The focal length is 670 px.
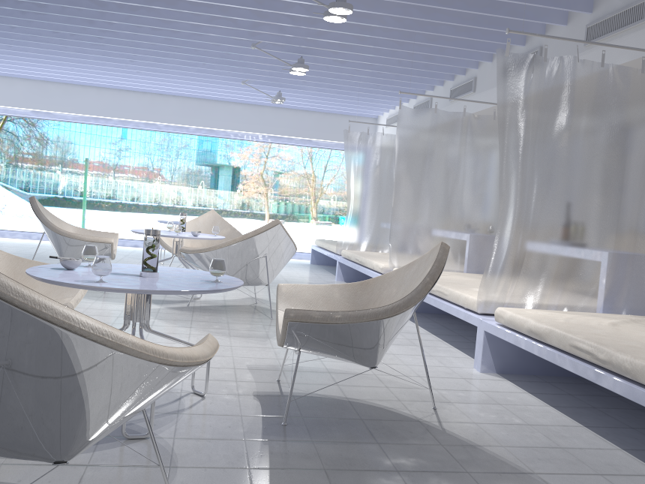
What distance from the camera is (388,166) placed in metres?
8.27

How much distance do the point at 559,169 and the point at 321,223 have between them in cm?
903

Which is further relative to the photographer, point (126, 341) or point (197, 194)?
point (197, 194)

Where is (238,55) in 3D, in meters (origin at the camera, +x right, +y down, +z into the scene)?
(-0.95, -2.11, 7.51)

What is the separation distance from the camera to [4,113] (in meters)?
10.2

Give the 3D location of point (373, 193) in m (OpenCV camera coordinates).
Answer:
(0.63, -0.60, 8.24)

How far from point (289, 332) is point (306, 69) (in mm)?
4627

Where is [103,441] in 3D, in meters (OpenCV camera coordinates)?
(-0.75, 0.68, 2.29)

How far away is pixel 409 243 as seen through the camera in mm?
6077

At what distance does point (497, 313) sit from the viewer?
369 cm

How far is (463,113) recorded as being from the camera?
6.08 metres

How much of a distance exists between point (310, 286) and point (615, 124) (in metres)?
2.09

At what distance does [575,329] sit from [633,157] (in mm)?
1422

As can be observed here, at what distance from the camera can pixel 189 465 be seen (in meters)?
2.14

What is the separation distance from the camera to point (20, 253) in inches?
324

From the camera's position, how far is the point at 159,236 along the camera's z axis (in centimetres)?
261

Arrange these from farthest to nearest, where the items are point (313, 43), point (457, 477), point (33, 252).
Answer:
1. point (33, 252)
2. point (313, 43)
3. point (457, 477)

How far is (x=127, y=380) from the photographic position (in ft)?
4.87

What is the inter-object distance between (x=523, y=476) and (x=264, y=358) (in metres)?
1.76

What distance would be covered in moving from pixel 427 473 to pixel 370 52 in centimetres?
520

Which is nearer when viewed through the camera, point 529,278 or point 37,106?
point 529,278

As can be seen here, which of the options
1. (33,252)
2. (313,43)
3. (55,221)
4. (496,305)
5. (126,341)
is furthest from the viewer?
(33,252)

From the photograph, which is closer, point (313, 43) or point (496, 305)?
point (496, 305)
